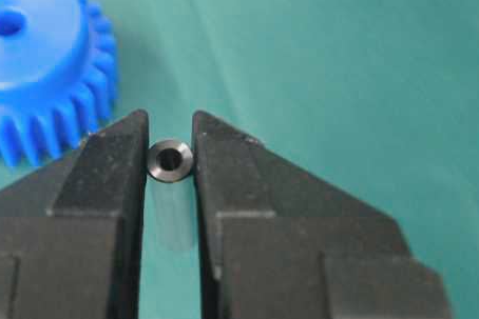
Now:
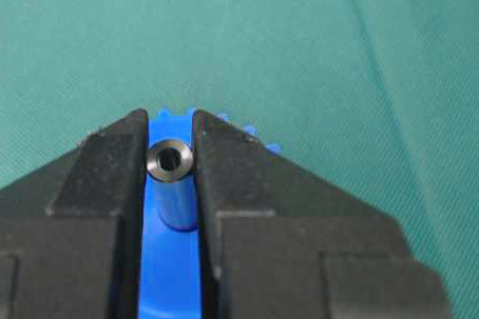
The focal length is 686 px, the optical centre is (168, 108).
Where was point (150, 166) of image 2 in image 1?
moved
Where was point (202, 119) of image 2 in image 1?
on the gripper
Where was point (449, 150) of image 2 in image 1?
out of view
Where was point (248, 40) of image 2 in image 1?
out of view
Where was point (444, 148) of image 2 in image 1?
out of view
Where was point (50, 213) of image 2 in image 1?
on the gripper
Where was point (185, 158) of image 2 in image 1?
moved
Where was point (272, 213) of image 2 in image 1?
on the gripper
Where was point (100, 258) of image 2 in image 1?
on the gripper
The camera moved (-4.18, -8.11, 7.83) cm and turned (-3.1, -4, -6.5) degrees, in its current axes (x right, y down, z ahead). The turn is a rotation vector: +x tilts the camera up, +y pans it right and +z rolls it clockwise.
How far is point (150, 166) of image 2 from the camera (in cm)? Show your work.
In image 1: it moved, so can't triangulate
Estimated depth ~ 14.2 cm
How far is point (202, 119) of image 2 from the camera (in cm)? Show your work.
In image 1: it moves with the camera, so can't triangulate
Estimated depth ~ 14.4 cm
